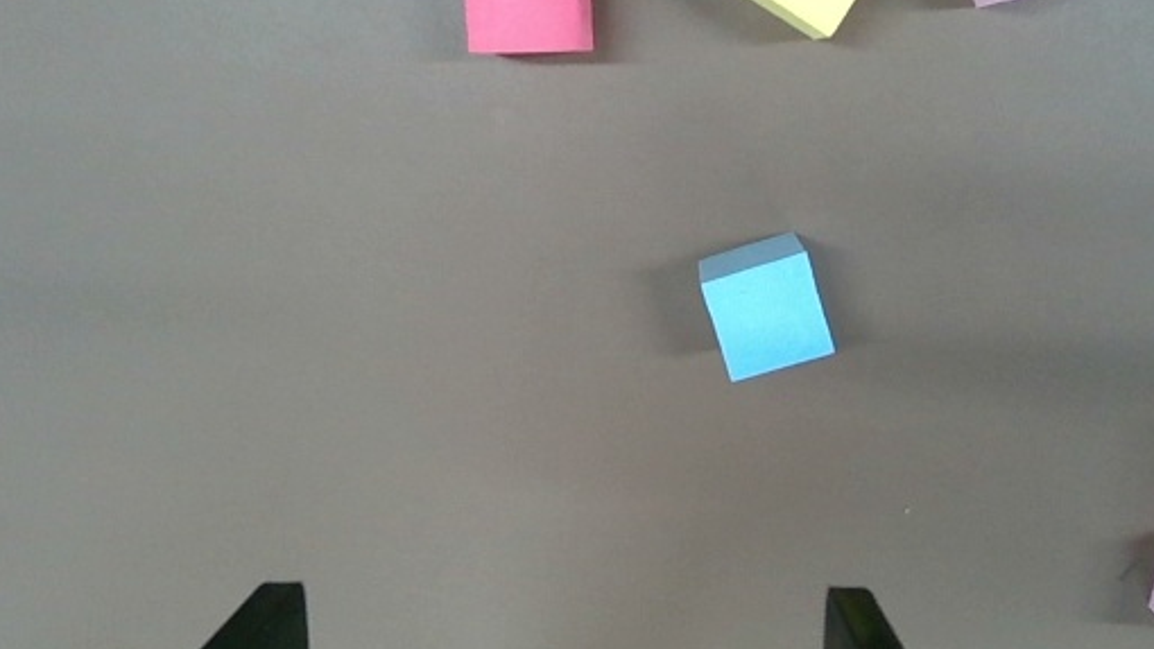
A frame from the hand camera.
Does the blue block measure less than 25 mm from side to side? Answer yes or no. No
what is distance of the blue block to the camera 476 mm
